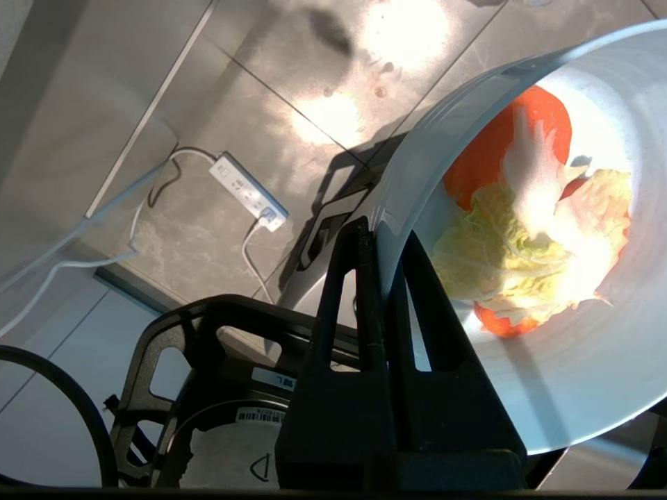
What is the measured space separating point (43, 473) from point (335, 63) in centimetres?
93.8

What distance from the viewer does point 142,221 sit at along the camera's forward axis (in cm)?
113.1

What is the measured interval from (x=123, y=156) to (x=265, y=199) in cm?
45.5

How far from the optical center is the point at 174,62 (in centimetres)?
55.2

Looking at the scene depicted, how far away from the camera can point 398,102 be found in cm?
96.8

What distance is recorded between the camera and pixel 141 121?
23.82 inches

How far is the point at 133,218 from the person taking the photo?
1009 millimetres

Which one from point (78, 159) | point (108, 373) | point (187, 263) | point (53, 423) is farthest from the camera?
point (187, 263)

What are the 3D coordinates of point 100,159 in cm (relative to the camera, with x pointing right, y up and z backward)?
(-27.7, 10.8, -53.4)

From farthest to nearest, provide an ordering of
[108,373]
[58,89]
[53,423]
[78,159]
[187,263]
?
[187,263]
[108,373]
[53,423]
[78,159]
[58,89]

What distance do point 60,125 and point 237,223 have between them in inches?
29.52

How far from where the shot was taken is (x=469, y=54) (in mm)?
910

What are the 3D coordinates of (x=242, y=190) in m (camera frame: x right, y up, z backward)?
(-0.212, 0.139, -1.050)

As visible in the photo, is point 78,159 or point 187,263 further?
point 187,263

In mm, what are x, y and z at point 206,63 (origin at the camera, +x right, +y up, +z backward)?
(-203, 299, -721)

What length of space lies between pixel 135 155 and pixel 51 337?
51.8 cm

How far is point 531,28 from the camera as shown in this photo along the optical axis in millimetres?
878

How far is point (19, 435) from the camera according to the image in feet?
2.55

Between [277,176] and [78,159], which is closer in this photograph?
[78,159]

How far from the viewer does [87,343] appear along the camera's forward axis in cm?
99.6

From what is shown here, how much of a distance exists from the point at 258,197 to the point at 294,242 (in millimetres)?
150

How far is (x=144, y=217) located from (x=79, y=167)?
26.38 inches
